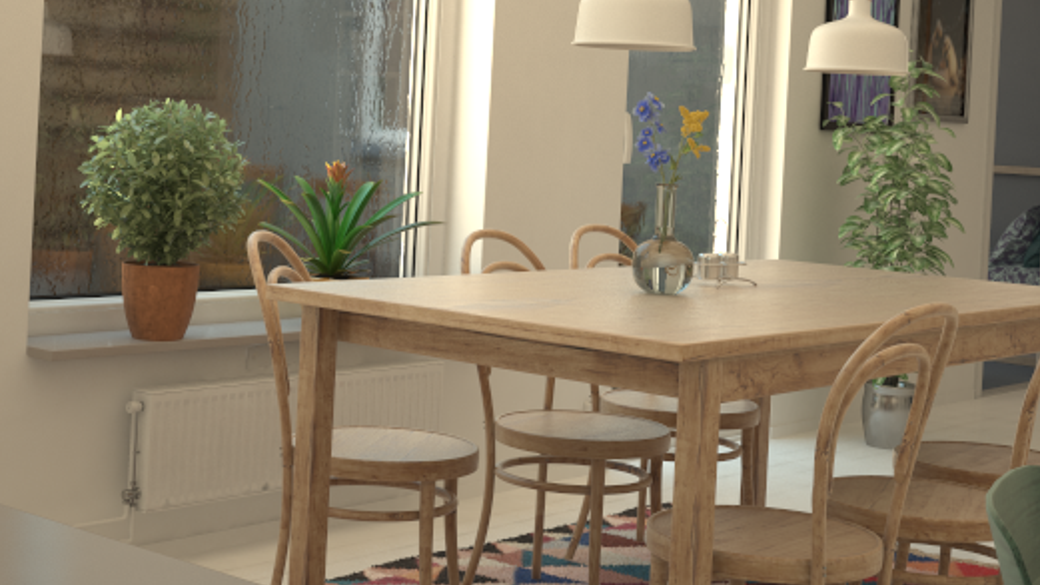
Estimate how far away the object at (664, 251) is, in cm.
342.0
